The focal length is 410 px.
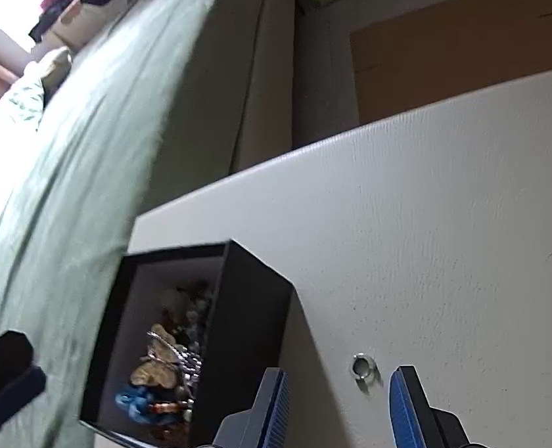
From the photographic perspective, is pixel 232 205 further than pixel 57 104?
No

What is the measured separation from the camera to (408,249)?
207 millimetres

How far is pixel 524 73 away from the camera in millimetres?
737

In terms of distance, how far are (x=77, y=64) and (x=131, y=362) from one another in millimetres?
1558

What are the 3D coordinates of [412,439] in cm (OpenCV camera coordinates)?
(2.9, 4.6, 7.5)

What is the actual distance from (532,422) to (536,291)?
60 millimetres

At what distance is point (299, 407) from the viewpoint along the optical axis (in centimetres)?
19.7

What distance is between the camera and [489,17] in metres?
0.89

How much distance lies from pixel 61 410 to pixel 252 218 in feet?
0.87

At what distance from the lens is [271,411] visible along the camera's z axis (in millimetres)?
92

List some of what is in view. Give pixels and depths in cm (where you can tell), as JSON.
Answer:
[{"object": "small silver ring", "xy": [365, 366]}, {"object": "box", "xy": [252, 324], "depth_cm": 20.5}]

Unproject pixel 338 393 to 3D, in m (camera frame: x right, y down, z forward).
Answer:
(0.030, 0.085, 0.189)

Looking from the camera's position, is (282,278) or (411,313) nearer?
(411,313)

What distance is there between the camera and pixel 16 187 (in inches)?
38.05

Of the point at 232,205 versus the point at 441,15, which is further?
the point at 441,15

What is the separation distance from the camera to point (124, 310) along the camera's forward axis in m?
0.25

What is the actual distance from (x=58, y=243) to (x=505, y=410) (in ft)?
1.80

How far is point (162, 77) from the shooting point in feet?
2.00
